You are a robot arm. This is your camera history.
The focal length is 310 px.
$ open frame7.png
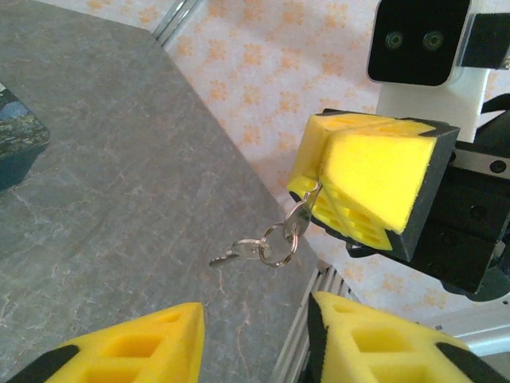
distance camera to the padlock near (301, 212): 10.2cm.
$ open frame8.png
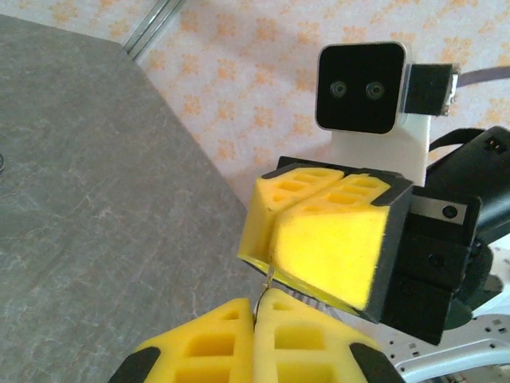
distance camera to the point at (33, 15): 54.6cm.
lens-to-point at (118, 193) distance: 47.5cm.
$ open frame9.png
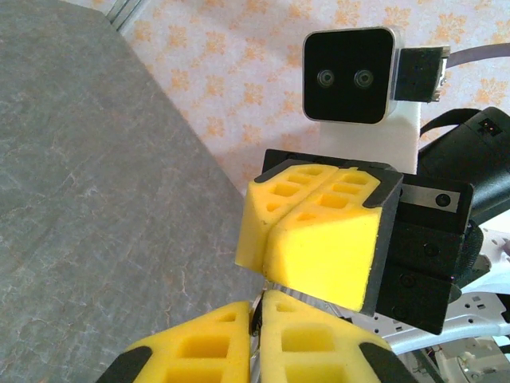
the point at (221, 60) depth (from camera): 71.3cm.
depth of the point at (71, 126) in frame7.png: 43.1cm.
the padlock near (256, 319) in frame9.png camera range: 7.9cm.
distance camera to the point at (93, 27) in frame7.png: 60.2cm.
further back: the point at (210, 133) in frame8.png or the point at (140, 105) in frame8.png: The point at (210, 133) in frame8.png.
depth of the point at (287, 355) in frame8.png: 6.1cm.
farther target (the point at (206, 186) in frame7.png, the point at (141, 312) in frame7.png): The point at (206, 186) in frame7.png.
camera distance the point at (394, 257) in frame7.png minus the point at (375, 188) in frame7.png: 4.1cm.
